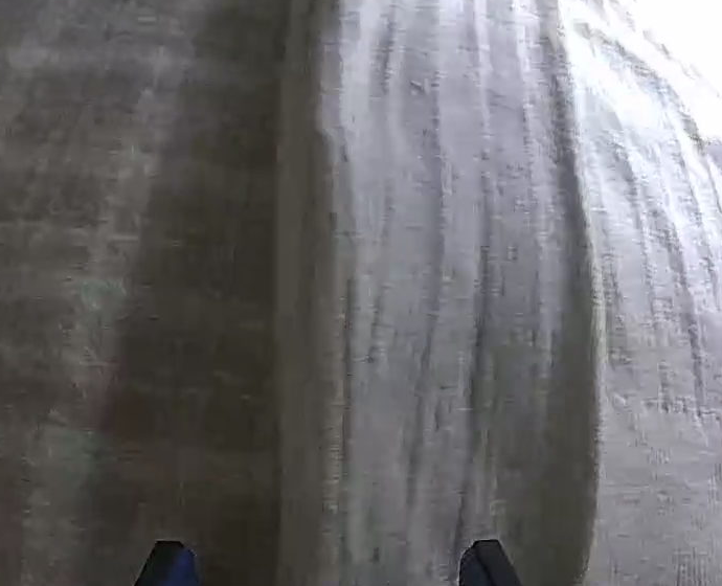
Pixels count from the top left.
camera distance difference the spot at <275, 93> vs the spot at <125, 473> = 58 mm
camera depth of the spot at <210, 314> = 155 mm
estimated 3D distance, the spot at <37, 138> to the spot at <275, 93> = 73 mm
range to the spot at <84, 283> = 150 mm
